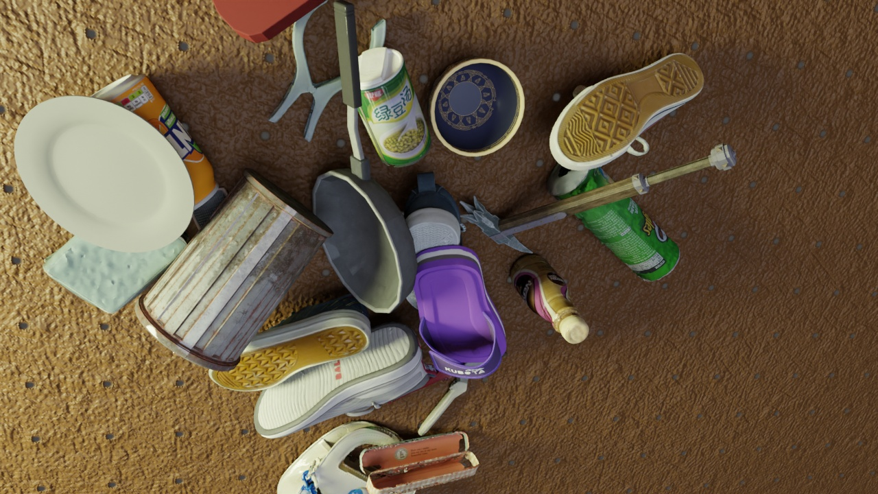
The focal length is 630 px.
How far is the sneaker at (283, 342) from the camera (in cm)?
81.9
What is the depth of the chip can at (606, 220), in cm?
86.4
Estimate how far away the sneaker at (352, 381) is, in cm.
87.6
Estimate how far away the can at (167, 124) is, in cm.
66.9
